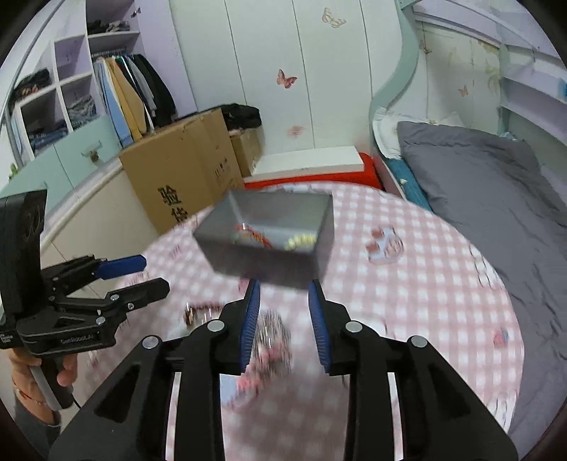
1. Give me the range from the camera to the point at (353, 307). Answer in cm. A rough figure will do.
20
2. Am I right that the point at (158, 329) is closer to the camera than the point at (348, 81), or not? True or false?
true
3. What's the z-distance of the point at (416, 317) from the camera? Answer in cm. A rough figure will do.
17
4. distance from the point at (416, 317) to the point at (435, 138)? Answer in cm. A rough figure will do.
111
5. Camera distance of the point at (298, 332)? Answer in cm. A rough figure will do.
19
